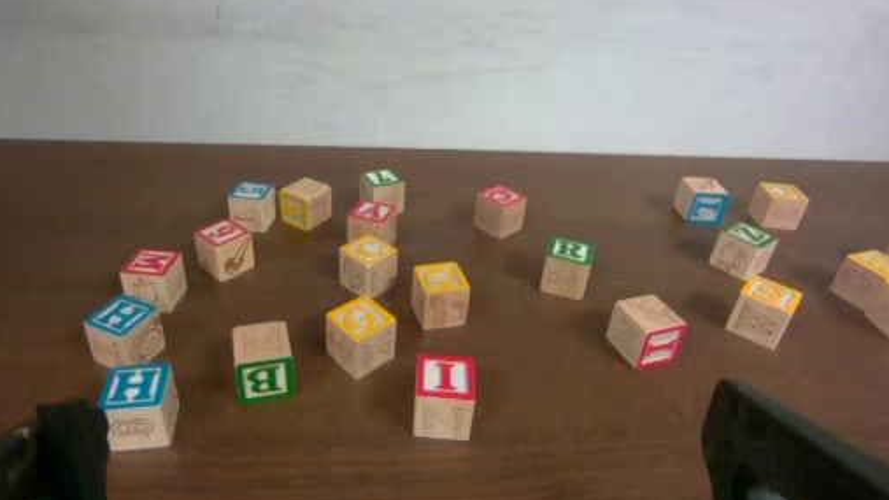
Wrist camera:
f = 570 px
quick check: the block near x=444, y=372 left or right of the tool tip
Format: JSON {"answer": "right"}
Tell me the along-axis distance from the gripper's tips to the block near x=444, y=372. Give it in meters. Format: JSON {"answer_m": 0.160}
